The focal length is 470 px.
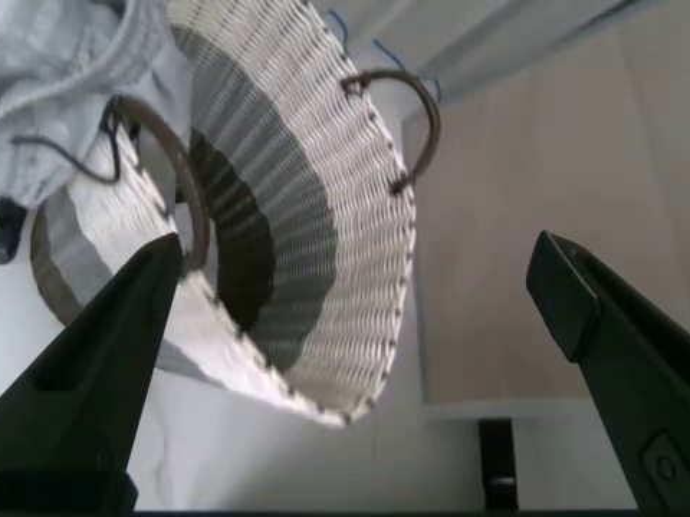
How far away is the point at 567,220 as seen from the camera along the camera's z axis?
98.2cm

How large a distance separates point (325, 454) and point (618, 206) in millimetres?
753

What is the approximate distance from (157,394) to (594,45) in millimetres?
1128

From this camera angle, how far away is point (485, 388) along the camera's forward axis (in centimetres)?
102.0

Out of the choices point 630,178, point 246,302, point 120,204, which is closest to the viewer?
point 120,204

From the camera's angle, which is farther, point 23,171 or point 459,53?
point 459,53

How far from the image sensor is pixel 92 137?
1.074 ft

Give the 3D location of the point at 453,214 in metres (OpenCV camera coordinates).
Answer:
(0.269, -0.110, 1.177)

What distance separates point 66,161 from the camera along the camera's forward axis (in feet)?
1.127

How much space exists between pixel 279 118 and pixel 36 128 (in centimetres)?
36.5

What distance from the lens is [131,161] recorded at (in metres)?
0.327

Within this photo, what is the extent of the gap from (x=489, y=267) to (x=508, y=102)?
1.348ft

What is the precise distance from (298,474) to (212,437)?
0.195m

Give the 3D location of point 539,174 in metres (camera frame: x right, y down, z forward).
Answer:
(0.429, -0.187, 1.046)

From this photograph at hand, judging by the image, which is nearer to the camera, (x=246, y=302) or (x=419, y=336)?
(x=246, y=302)

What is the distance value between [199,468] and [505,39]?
1.257 metres

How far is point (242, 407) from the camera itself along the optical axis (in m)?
0.833

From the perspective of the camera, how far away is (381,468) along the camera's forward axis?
1008 mm

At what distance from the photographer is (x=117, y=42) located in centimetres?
26.0

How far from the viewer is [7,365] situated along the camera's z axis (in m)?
0.615

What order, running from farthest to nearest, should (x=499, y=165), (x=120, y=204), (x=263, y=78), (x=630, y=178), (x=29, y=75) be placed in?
(x=499, y=165)
(x=630, y=178)
(x=263, y=78)
(x=120, y=204)
(x=29, y=75)

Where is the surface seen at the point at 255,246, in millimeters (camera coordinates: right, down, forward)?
(-149, -21, 765)

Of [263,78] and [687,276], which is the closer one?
[263,78]
